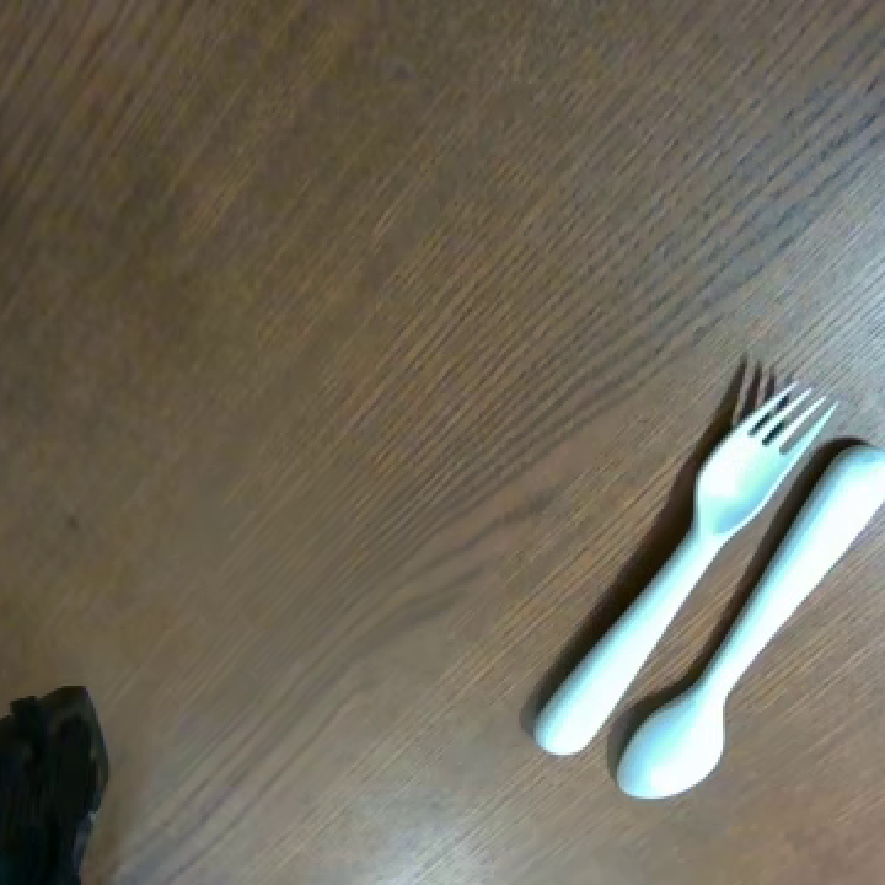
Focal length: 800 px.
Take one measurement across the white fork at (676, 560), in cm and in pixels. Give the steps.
True span ≈ 15.4 cm
Edges: (541, 743), (802, 392)
Span in pixels = √((802 − 541)² + (743 − 392)²) = 437 px
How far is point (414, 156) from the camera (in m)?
0.228
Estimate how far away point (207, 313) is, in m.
0.244
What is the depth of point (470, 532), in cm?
26.9
